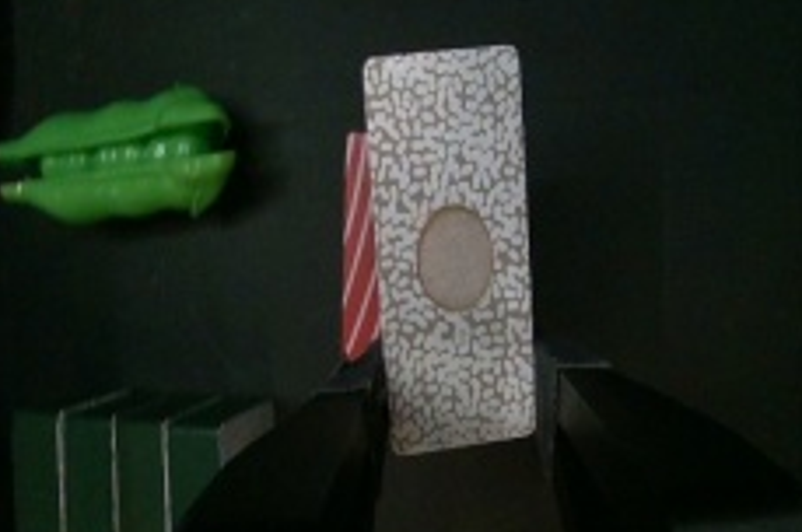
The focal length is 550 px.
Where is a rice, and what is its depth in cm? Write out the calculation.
Position in the image: (450, 236)
Edge pixels: (380, 253), (527, 246)
Span in pixels = √((527 − 380)² + (253 − 246)²) = 147 px
Real span ≈ 3.4 cm
Depth = focal length × real span ÷ span in pixels = 550 × 3.4 ÷ 147 = 12.7 cm
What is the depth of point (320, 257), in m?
0.213
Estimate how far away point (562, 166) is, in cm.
19.9
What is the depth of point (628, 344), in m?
0.196
